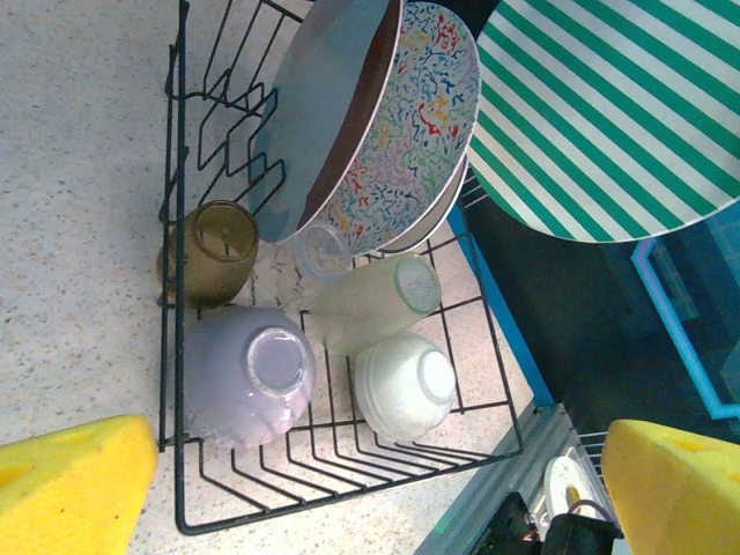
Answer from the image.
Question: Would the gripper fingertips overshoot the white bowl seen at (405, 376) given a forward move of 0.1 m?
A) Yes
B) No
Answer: B

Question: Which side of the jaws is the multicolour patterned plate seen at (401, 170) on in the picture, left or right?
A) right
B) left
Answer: A

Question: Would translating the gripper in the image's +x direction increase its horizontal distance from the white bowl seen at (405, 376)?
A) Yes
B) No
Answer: B

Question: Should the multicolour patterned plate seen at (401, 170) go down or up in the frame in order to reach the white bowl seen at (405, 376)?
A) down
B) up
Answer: A

